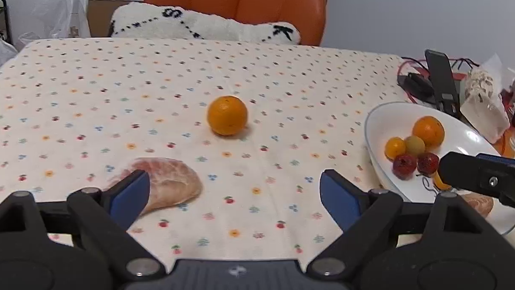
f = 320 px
Prompt: Can you tell me if the large orange at [226, 115] is too wide for a gripper that opens to 80 millimetres?
Response: no

Prompt: Compared to the large orange at [226, 115], does the small orange at [426, 129] lie to the left or the right in this wrist-camera image?
Response: right

